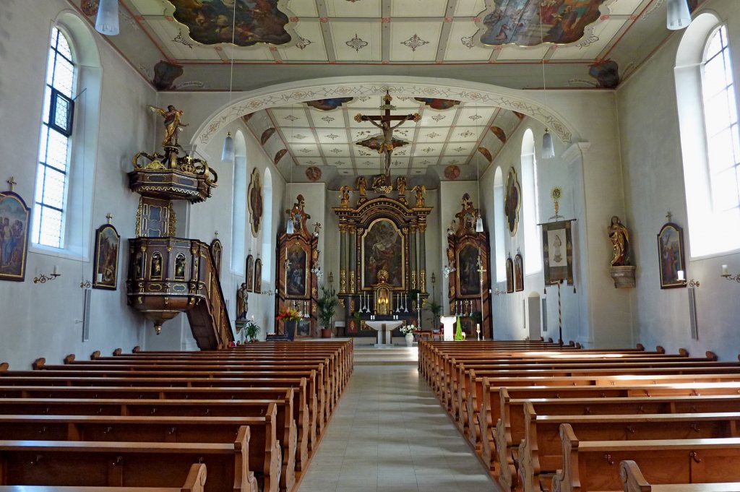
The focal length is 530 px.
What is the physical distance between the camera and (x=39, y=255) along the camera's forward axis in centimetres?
754

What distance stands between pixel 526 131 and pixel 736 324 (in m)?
9.19

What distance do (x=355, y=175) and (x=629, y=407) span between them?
20614 mm

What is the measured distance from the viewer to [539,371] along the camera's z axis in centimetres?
630

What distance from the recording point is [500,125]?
17344 millimetres

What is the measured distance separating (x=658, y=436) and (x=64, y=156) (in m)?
9.25

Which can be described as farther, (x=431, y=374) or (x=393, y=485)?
(x=431, y=374)

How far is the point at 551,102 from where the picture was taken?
12023mm

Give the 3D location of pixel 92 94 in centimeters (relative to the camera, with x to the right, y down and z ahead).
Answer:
(-486, -266, 927)

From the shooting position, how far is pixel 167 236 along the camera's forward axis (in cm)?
1022

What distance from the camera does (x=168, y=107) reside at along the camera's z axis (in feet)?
35.4

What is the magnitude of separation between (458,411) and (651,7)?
27.1 ft

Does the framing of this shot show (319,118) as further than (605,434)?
Yes

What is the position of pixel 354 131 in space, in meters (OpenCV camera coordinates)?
(-0.54, -3.96, 18.33)

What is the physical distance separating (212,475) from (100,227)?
750cm

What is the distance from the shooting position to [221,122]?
11938 mm

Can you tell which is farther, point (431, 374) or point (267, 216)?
point (267, 216)

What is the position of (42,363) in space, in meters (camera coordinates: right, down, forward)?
(-4.60, 1.65, 7.44)

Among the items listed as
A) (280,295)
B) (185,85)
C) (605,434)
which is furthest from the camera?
(280,295)

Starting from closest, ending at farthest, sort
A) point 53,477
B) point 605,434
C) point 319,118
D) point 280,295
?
point 53,477
point 605,434
point 319,118
point 280,295

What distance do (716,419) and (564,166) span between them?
10.5 metres

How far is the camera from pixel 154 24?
33.8ft

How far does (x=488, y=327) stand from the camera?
2030cm
